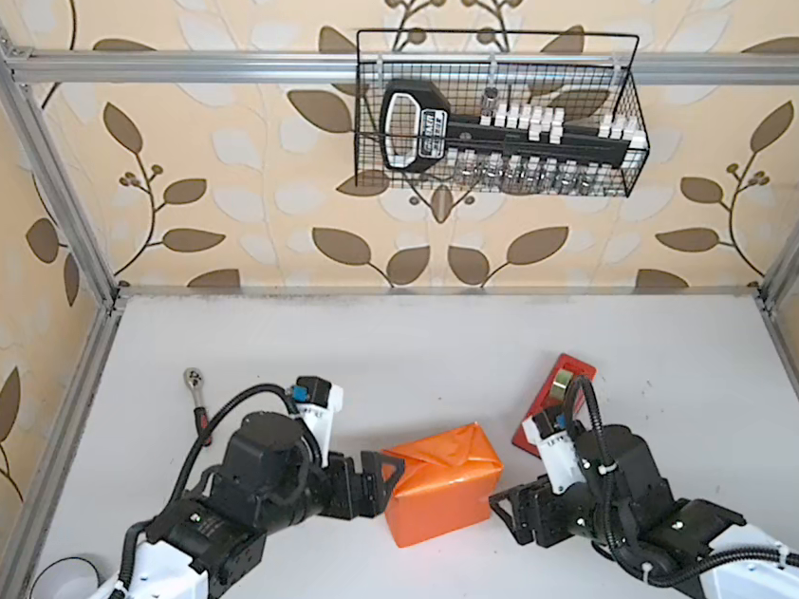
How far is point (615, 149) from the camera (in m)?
0.84
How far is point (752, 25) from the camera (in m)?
0.90
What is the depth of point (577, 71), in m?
0.92
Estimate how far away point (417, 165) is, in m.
0.89
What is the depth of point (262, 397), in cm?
75.2
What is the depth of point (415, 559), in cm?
92.2
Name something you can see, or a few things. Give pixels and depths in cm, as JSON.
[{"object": "black socket set holder", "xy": [417, 126], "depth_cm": 85.2}]
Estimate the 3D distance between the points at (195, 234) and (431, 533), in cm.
63.7
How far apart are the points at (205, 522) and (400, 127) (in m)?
0.54
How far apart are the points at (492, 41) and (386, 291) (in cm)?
47.6
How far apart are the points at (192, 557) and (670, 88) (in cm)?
86.9
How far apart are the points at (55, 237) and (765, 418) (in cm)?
115.2
